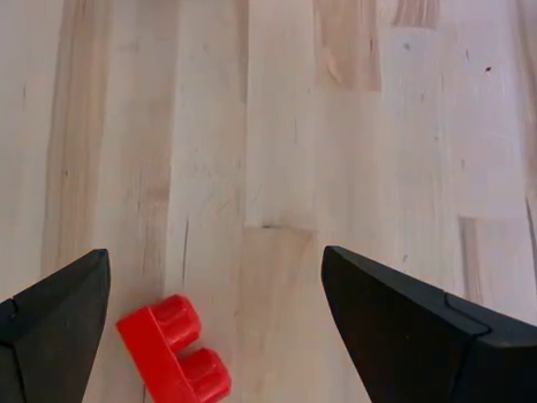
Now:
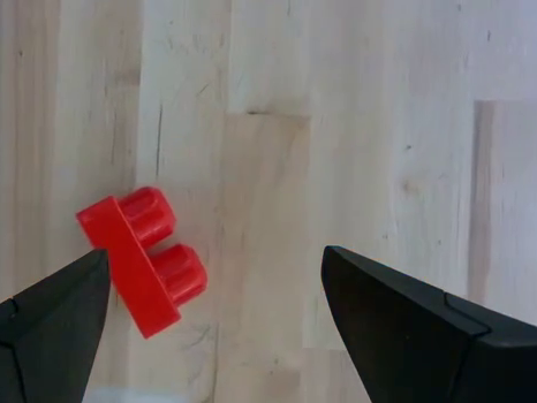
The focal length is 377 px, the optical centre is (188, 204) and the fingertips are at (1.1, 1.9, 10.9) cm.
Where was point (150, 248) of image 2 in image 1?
[179, 353]
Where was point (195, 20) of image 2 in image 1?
[216, 147]
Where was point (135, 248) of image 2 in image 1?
[166, 352]
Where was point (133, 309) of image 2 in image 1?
out of view
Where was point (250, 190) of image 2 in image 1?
[267, 297]
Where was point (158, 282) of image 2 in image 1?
[186, 385]
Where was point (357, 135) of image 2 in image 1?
[359, 246]
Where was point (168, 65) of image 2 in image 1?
[193, 184]
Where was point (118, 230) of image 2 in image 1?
[151, 336]
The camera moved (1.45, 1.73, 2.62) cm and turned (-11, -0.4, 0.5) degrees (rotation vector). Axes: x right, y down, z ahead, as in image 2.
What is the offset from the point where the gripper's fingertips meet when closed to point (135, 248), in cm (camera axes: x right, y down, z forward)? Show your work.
Match in image 1: (166, 352)
Lens distortion: small
With the camera's turn undone = (166, 352) rotated by (11, 0.4, -0.5) degrees = (171, 274)
Parallax in x = 171 − 135 = 36 px
Pixels from centre = 171 − 188 = -17 px
Depth = (focal length × move right − pixels from centre × move ahead) ÷ parallax = (377 × 1.45 − (-17) × 2.62) ÷ 36 = (546.65 − (-44.54)) ÷ 36 = 591.19 ÷ 36 = 16.4 cm
Right of the camera = (x − centre x) × depth ÷ focal length = (135 − 188) × 16.4 ÷ 377 = -2.3 cm
Down from the camera = (y − centre y) × depth ÷ focal length = (248 − 204) × 16.4 ÷ 377 = 1.9 cm
Offset = (right, down, depth) − fingertips = (-2.3, 1.9, 16.4) − (1.1, 1.9, 10.9) = (-3.4, 0.0, 5.5) cm
Would closing now pinch that exact spot? no
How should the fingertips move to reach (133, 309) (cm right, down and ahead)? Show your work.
Match in image 1: out of view, so can't triangulate
Depth by eye ≈ 16.2 cm
Right of the camera = (x − centre x) × depth ÷ focal length = (133 − 188) × 16.2 ÷ 377 = -2.4 cm
Down from the camera = (y − centre y) × depth ÷ focal length = (309 − 204) × 16.2 ÷ 377 = 4.5 cm
Offset = (right, down, depth) − fingertips = (-2.4, 4.5, 16.2) − (1.1, 1.9, 10.9) = (-3.5, 2.6, 5.3) cm
Would closing now pinch that exact spot? no
